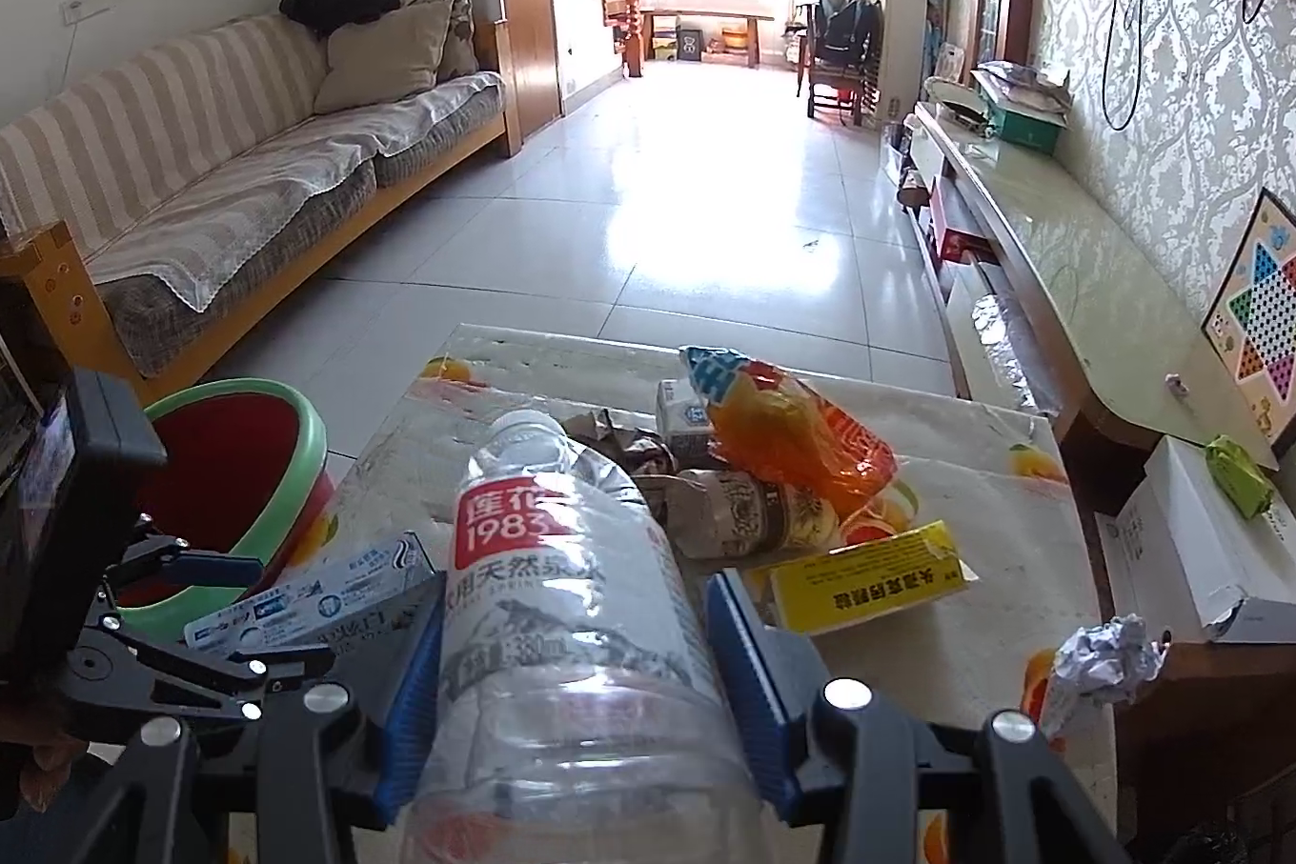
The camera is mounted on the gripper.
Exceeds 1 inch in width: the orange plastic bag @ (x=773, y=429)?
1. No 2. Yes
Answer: 2
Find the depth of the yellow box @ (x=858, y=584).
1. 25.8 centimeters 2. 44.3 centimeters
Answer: 1
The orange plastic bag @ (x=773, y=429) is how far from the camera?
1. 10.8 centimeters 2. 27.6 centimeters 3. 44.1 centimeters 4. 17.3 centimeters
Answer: 2
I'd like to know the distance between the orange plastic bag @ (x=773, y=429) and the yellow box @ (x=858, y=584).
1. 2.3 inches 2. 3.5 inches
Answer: 2
